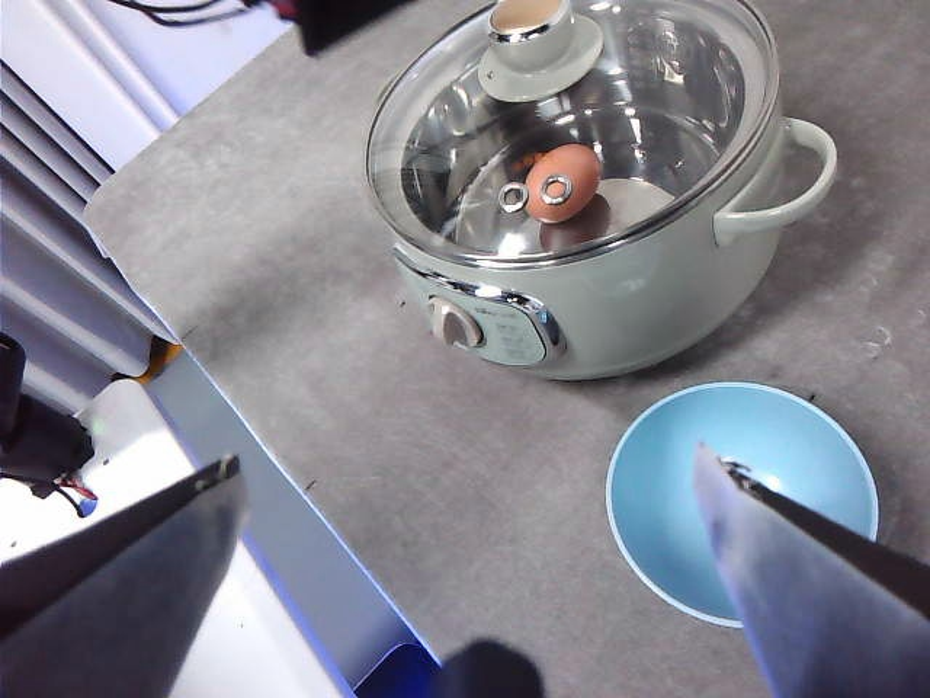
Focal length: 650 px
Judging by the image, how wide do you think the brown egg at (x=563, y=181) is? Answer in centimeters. ~4.5 cm
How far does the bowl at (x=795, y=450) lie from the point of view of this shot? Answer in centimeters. ~33.7 cm
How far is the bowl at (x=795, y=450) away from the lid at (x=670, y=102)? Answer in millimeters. ~233 mm
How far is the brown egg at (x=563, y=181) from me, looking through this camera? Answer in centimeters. ~41.3 cm
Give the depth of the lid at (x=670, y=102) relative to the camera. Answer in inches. ~16.8 in
